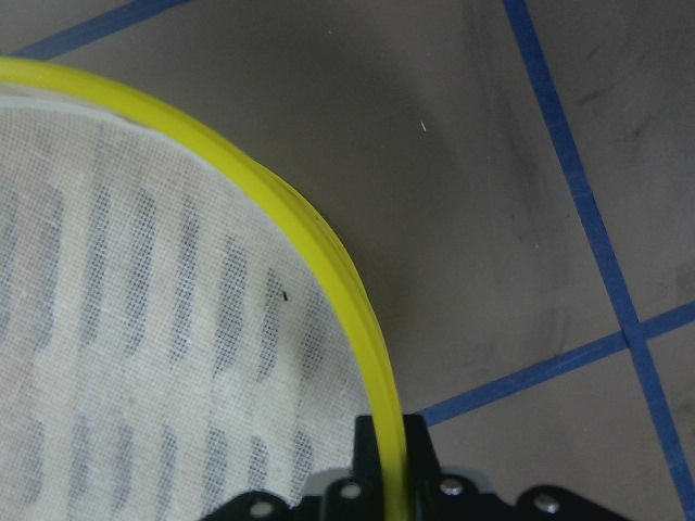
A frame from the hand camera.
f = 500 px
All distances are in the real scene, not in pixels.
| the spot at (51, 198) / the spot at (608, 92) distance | 0.243 m. |
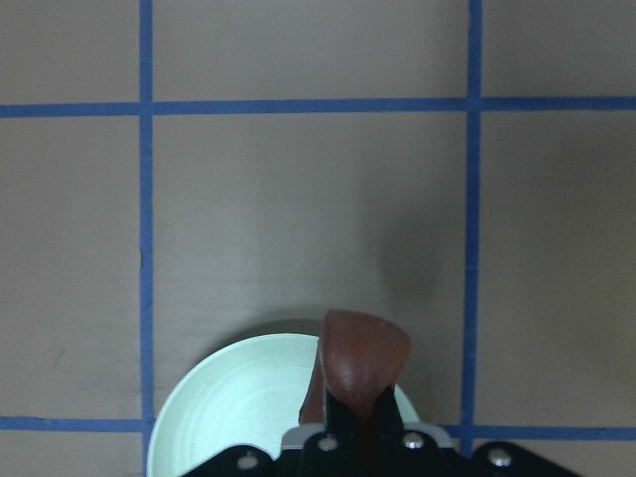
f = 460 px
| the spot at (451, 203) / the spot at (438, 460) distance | 0.254 m. |
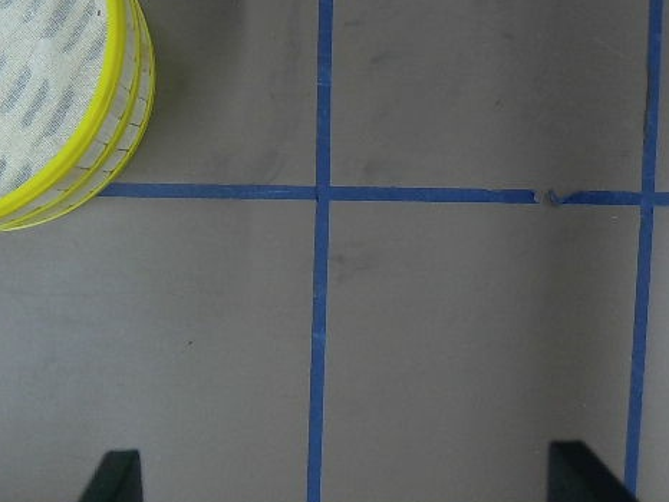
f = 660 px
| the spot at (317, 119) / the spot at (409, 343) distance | 0.175 m. |
